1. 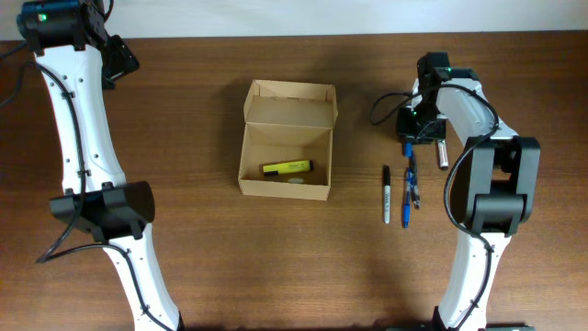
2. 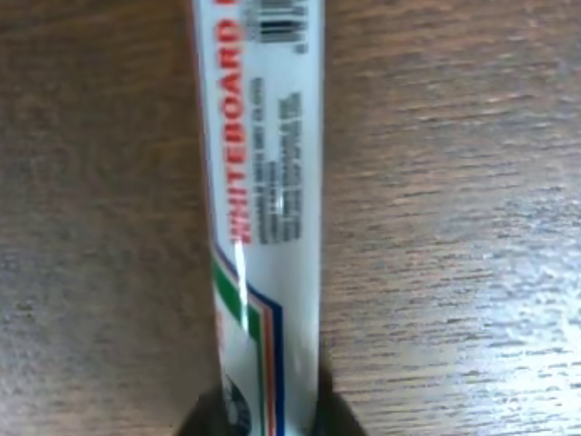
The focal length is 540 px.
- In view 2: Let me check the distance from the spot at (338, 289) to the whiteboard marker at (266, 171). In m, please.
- The spot at (338, 289) and the whiteboard marker at (266, 171) sit about 0.032 metres from each other.
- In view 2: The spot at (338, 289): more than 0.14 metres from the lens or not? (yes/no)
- no
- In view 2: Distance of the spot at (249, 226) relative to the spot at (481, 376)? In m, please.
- Straight-line distance, the spot at (481, 376) to the spot at (249, 226): 0.054 metres.
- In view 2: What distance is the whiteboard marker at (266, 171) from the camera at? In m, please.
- In camera coordinates, the whiteboard marker at (266, 171) has a depth of 0.063 metres.
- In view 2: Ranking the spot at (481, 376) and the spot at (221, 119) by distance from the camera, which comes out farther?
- Out of the spot at (481, 376) and the spot at (221, 119), the one further from the camera is the spot at (481, 376).
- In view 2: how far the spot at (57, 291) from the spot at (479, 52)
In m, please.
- The direct distance between the spot at (57, 291) and the spot at (479, 52) works out to 0.075 metres.
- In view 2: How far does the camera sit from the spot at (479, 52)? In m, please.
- The spot at (479, 52) lies at roughly 0.074 metres from the camera.
